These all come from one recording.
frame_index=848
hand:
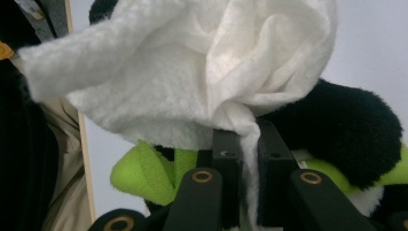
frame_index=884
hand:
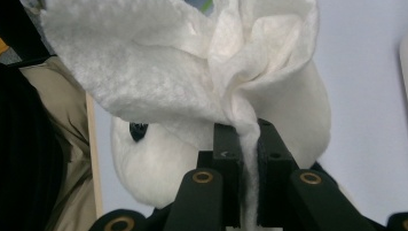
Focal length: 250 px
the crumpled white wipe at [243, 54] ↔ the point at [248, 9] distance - 0.9 inches
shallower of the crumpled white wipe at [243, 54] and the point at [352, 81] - the crumpled white wipe at [243, 54]
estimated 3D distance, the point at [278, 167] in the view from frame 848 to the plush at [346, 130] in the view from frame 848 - 1.4 inches
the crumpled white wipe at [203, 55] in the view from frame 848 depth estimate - 3.9 inches
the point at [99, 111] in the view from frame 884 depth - 10.7 inches
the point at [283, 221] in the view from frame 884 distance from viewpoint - 3.0 inches
